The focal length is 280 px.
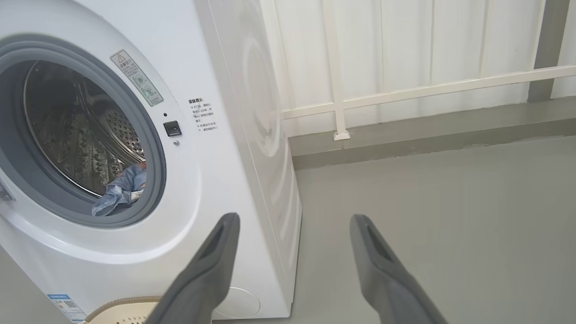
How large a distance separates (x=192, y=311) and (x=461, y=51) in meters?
1.495

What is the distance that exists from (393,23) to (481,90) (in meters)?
0.537

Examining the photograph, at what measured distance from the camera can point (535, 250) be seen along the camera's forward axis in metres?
0.647

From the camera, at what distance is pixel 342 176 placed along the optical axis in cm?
119.3

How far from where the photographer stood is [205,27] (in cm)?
37.7

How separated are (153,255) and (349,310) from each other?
44.2 centimetres

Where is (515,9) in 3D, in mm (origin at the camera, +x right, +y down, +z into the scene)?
(906, -609, 1169)

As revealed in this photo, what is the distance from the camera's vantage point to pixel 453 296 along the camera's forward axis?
0.579 meters

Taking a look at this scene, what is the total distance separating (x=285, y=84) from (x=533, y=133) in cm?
106.4

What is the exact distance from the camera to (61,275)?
59.2 centimetres

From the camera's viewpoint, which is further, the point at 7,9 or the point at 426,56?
the point at 426,56

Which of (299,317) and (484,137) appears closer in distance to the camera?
(299,317)

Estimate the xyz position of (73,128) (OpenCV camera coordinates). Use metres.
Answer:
(-0.591, -0.091, 0.770)

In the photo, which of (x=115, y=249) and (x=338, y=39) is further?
(x=338, y=39)

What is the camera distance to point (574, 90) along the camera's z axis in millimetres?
1308

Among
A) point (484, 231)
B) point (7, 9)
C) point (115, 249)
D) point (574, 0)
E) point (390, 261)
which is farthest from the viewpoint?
point (574, 0)

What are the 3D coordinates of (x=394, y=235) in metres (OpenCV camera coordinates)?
(0.309, 0.213, 0.800)

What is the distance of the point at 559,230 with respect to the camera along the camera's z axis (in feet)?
2.258

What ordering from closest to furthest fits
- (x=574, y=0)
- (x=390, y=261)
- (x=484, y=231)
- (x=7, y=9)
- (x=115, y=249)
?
(x=390, y=261) < (x=7, y=9) < (x=115, y=249) < (x=484, y=231) < (x=574, y=0)

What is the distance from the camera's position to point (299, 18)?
1.265 m

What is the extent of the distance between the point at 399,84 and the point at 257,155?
3.416 feet

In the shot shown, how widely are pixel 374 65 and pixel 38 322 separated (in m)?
1.542

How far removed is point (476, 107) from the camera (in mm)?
1386
